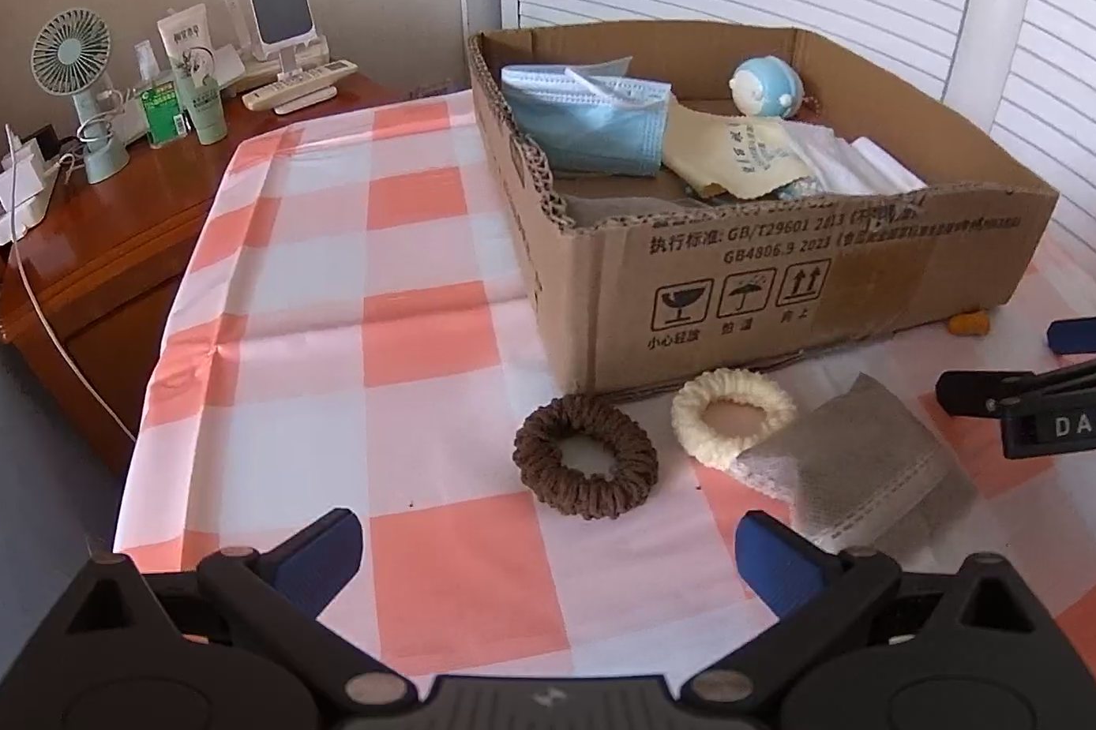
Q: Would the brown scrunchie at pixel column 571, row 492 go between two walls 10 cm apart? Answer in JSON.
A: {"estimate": true}
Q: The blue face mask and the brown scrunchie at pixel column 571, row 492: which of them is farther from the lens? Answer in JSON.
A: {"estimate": "blue face mask"}
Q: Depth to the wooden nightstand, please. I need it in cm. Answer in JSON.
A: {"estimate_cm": 40.3}
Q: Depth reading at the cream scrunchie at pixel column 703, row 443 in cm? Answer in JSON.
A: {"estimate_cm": 19.1}
